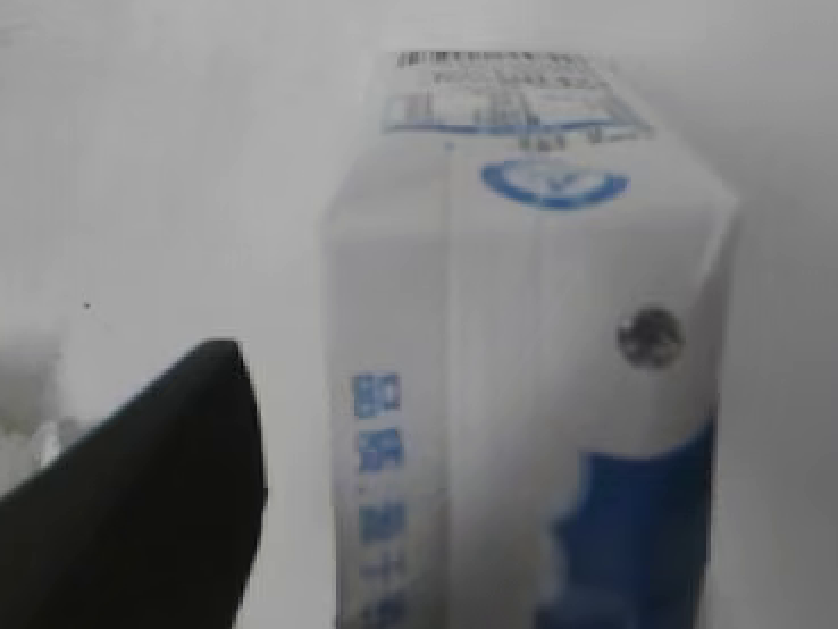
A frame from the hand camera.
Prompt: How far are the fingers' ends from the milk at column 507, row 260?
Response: About 33 mm

